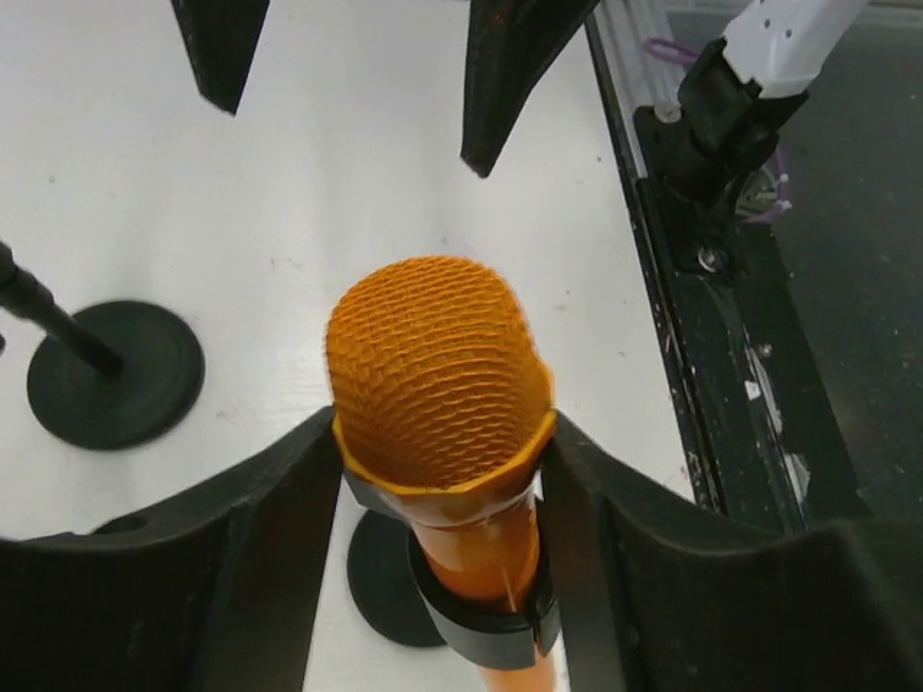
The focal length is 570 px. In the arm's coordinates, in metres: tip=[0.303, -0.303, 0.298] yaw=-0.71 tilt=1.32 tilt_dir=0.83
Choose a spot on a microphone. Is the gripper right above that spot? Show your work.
Microphone: pixel (440, 382)
Spot straight below the gripper: (441, 423)
Error right in the image ~ -0.003 m
Error up in the image ~ -0.006 m (measured in the arm's xy plane; from this camera angle, the point appears above the landing spot)
Image right, in the arm's axes = (cos(yaw), sin(yaw)) = (cos(-0.71), sin(-0.71)) = (0.758, -0.652)
Image up, in the arm's axes = (-sin(yaw), cos(yaw)) = (0.652, 0.758)
Move = error right * image right + error up * image up = -0.003 * (0.758, -0.652) + (-0.006) * (0.652, 0.758) = (-0.006, -0.003) m
Goal = tip + move = (0.303, -0.303) + (-0.006, -0.003) = (0.297, -0.306) m
Length of the move = sqrt((-0.006)**2 + (-0.003)**2) = 0.007 m
Lined up (within 0.02 m)? 0.007 < 0.02, so yes
